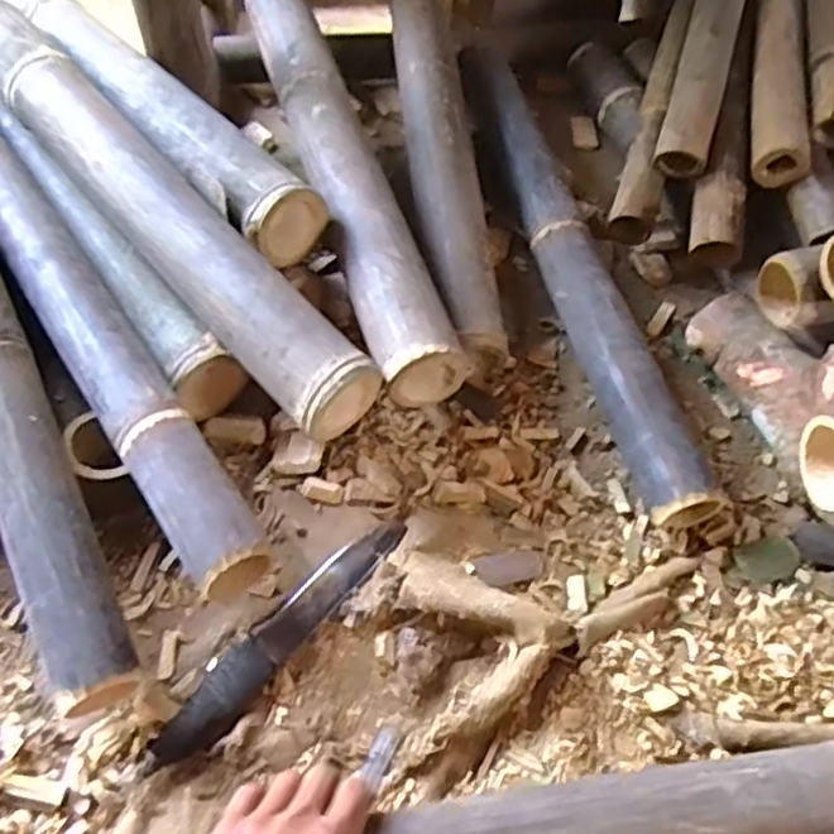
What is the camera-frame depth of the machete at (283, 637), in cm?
62.6
